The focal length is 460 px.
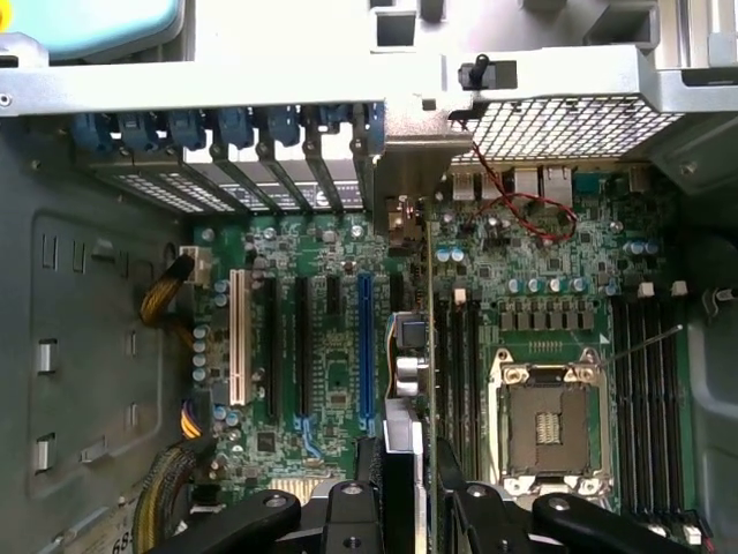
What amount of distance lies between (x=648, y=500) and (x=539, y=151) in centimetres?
22.6

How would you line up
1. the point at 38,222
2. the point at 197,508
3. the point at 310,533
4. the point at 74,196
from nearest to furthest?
the point at 310,533 < the point at 38,222 < the point at 74,196 < the point at 197,508

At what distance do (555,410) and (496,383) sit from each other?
0.133ft

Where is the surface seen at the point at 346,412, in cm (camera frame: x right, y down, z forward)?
(-1.4, 8.5, 29.6)

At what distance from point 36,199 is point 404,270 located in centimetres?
20.0

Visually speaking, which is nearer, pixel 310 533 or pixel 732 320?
pixel 310 533

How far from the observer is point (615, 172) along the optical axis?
28.5cm

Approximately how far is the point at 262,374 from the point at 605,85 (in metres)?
0.241

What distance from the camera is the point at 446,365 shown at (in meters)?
0.293

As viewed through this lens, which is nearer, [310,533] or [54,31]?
[310,533]

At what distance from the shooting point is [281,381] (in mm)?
298

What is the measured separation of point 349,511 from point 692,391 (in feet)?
0.951

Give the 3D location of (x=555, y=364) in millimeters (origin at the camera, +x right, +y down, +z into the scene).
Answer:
(121, 53, 292)

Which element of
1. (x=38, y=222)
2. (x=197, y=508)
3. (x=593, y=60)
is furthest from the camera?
(x=197, y=508)

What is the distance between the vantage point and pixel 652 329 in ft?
0.948

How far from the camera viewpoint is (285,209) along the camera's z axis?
298 millimetres

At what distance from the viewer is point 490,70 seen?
153 millimetres

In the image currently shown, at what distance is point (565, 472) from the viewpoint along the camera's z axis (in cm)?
28.6

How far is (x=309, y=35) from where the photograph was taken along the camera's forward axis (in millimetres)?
333

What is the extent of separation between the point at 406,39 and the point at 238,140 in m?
0.180

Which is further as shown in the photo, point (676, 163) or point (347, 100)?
point (676, 163)

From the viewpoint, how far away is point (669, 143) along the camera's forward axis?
23.1 centimetres

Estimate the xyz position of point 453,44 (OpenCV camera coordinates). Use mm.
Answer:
(62, -171, 323)
